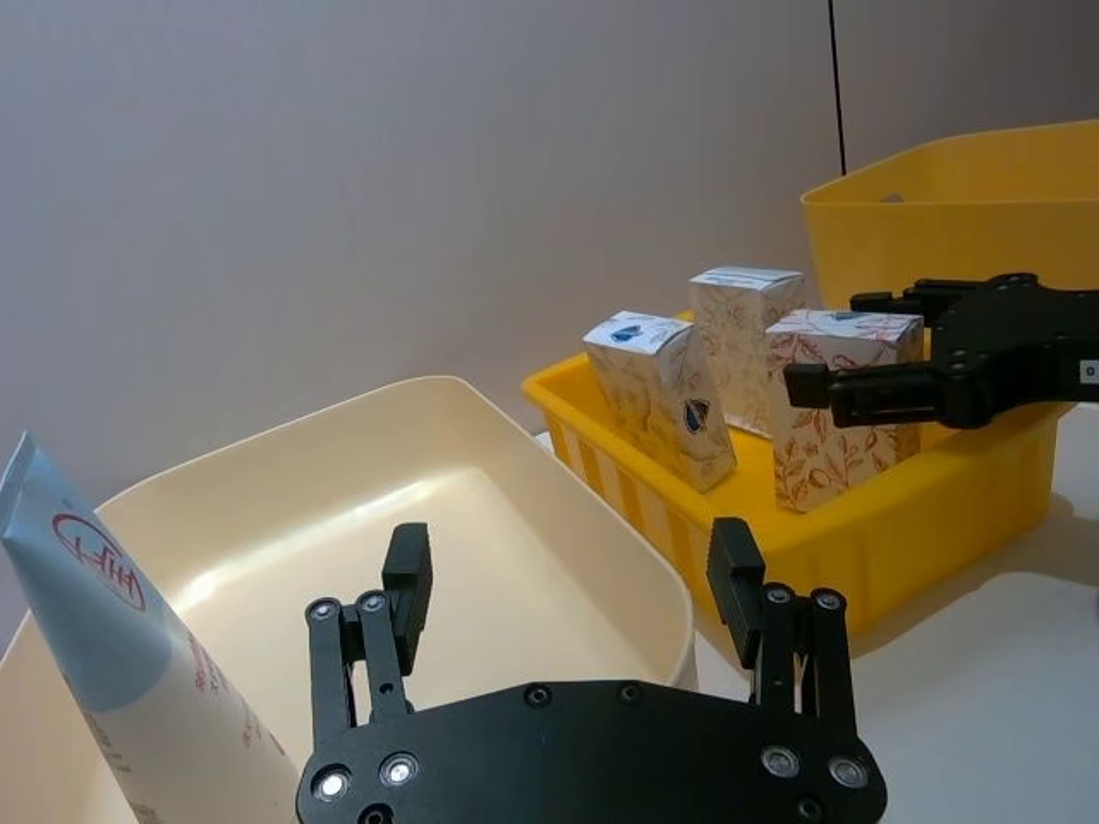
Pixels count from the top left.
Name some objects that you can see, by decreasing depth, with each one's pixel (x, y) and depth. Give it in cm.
1. yellow plastic bin: [986, 205], 37.6 cm
2. cream plastic bin: [536, 577], 36.5 cm
3. yellow plastic basket: [892, 536], 26.1 cm
4. blue and white tube: [182, 745], 19.6 cm

